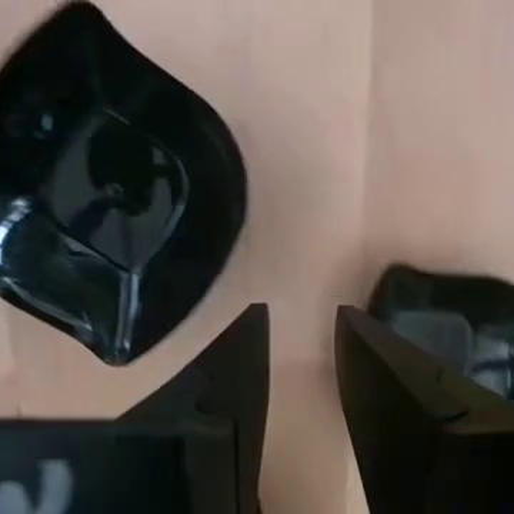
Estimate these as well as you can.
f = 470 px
(1) Would a gripper entering from the left border of the photo reach the leaf-shaped plate @ 99,214 sooner than one entering from the right border? Format: JSON
Solution: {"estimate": "yes"}
(2) If this photo were rotated 90 degrees clockwise, would the leaf-shaped plate @ 99,214 end up nearer the bottom or top? Format: JSON
Solution: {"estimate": "top"}
